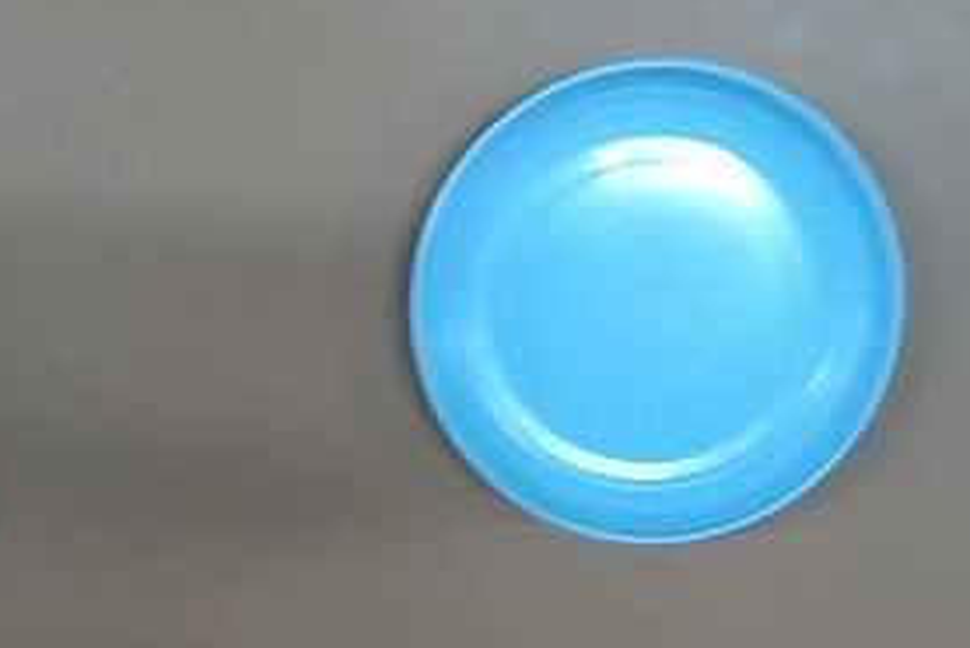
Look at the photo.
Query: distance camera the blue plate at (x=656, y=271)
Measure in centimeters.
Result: Around 56.4cm
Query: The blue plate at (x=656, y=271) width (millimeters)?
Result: Around 199mm
